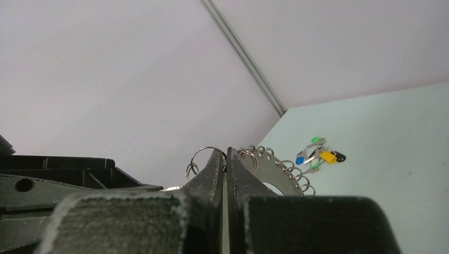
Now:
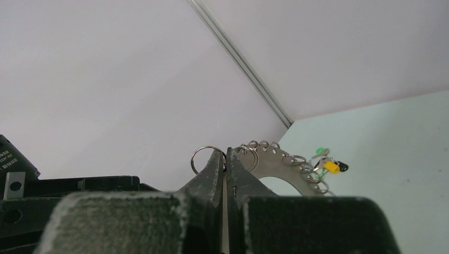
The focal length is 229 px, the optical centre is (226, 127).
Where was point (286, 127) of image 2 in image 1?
[279, 115]
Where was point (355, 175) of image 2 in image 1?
[353, 166]
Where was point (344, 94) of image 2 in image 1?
[342, 83]
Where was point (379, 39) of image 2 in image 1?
[386, 25]
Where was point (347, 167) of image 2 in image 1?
[344, 157]
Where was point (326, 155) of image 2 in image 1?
[322, 145]
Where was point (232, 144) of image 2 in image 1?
[223, 130]
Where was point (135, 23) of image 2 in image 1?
out of view
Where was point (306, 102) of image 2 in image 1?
[301, 90]
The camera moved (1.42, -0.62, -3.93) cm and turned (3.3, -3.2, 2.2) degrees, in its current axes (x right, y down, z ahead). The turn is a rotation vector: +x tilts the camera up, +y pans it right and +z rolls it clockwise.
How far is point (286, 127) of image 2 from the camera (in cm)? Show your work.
In image 1: (279, 115)
Lens distortion: small
Corrected for the turn = (279, 115) rotated by (-3.3, 3.2, -2.2) degrees = (292, 126)
Parallax in x = 292 - 286 = 6 px, too small to triangulate
Depth by eye ≈ 99.5 cm
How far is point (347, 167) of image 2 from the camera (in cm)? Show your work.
In image 1: (344, 157)
Lens distortion: small
Corrected for the turn = (344, 157) rotated by (-3.3, 3.2, -2.2) degrees = (363, 167)
Parallax in x = 363 - 347 = 16 px
Pixels from centre = 363 - 226 = 137 px
Depth = (focal length * move right - pixels from centre * move ahead) / parallax = (229 * 1.42 - 137 * (-3.93)) / 16 = (325.18 - (-538.41)) / 16 = 863.59 / 16 = 54.0 cm
